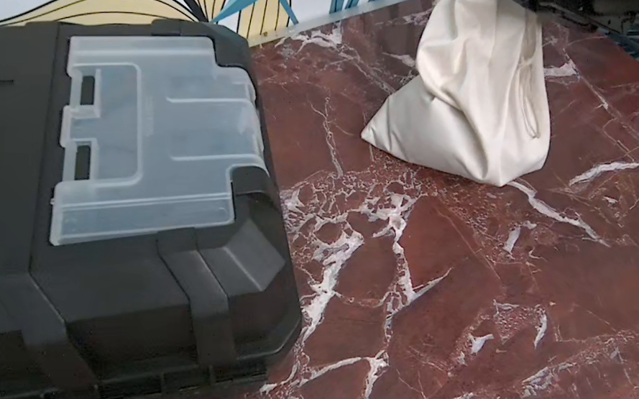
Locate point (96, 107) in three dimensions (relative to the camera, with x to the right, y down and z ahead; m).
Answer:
(-0.117, -0.045, 0.258)

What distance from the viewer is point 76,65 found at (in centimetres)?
27.2

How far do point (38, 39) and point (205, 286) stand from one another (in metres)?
0.176

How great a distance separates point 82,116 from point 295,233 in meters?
0.227

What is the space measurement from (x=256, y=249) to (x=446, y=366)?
0.768 feet

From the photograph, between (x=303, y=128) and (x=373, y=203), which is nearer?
(x=373, y=203)

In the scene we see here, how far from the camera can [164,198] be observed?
23.1cm

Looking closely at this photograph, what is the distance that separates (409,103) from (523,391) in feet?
0.849

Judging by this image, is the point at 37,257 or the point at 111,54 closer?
the point at 37,257

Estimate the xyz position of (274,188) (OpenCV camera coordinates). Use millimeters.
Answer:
(-24, -5, 262)

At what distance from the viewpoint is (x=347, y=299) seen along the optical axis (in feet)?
1.360

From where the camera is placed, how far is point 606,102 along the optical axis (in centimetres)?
60.5

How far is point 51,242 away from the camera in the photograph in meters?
0.214

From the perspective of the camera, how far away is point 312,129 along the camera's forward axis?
20.52 inches

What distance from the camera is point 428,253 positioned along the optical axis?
1.478 ft

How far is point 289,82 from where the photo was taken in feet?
1.827

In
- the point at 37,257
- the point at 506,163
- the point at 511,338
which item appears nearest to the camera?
the point at 37,257

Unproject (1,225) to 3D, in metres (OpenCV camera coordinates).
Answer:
(-0.141, 0.011, 0.216)

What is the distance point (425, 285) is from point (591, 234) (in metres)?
0.192

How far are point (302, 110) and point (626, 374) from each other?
38.7 cm

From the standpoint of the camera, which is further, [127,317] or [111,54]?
[111,54]

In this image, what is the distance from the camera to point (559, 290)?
1.457 feet

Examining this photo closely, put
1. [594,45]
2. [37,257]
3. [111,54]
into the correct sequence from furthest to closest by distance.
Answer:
[594,45] > [111,54] > [37,257]
